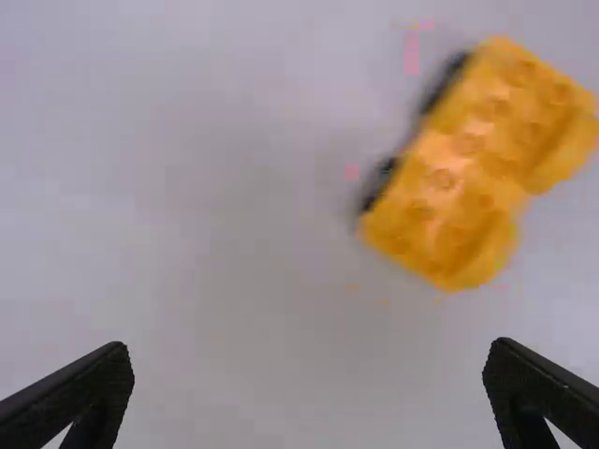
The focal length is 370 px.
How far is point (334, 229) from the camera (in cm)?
17.8
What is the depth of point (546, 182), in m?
0.143
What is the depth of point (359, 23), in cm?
15.9
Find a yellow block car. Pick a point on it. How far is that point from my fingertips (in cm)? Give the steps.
Where the fingertips would meet: pixel (309, 360), depth ≈ 9.5 cm
Yellow block car: pixel (468, 167), depth ≈ 14.6 cm
Ahead = object depth − fingertip depth = 14.6 − 9.5 = 5.1 cm
Right of the fingertips ≈ 6.4 cm
Down from the fingertips ≈ -5.9 cm
Straight-line distance = √(ahead² + right² + down²) = √(5.1² + 6.4² + (-5.9)²) = 10.1 cm
